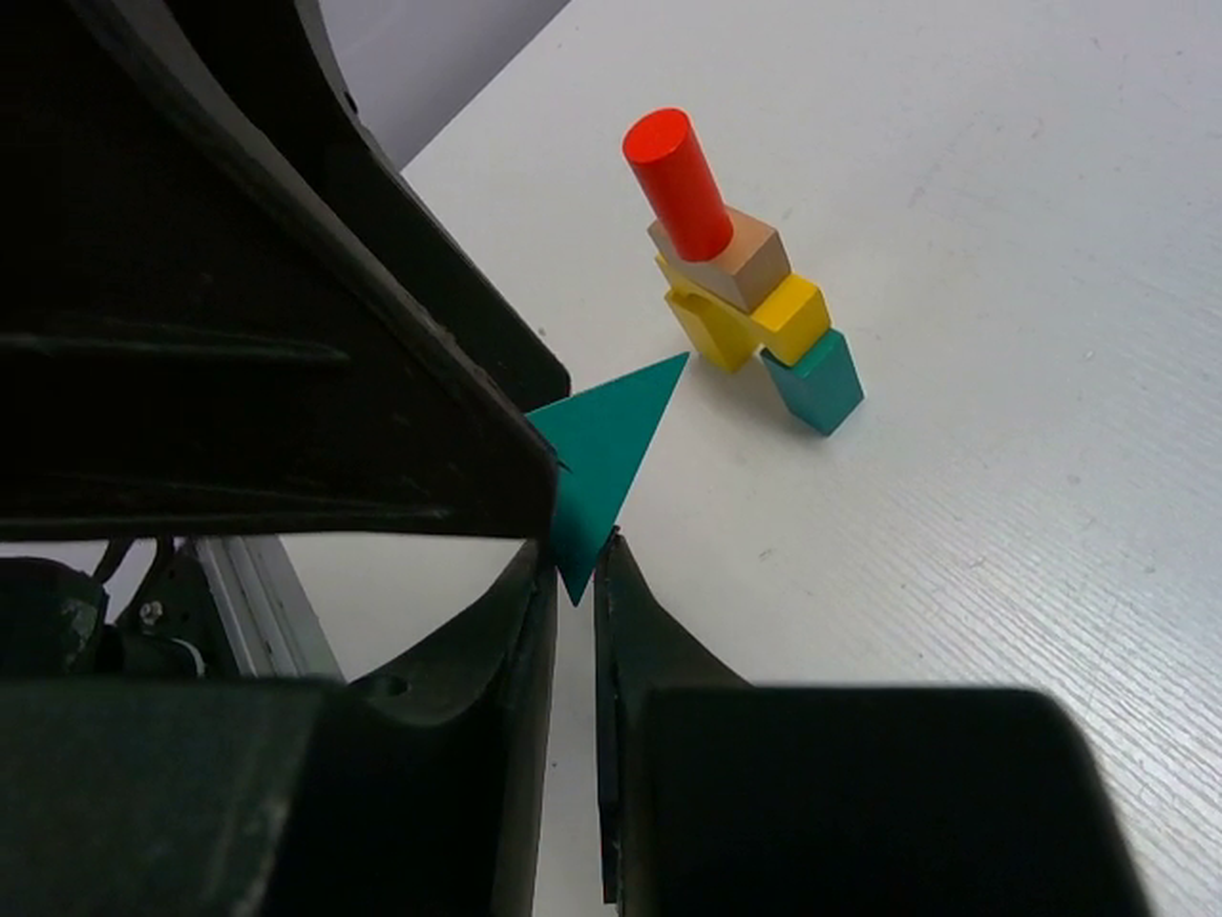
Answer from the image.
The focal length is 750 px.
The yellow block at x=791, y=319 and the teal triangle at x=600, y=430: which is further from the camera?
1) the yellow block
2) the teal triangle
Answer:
1
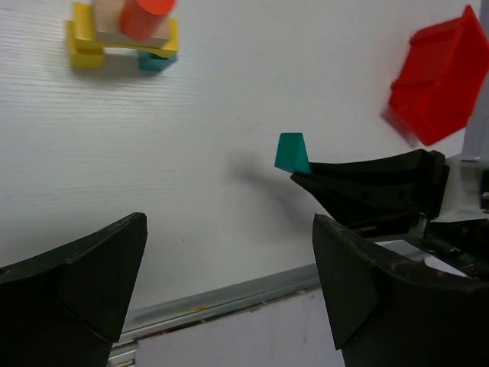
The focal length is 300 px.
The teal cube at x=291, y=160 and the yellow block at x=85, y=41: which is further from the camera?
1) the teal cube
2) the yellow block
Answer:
1
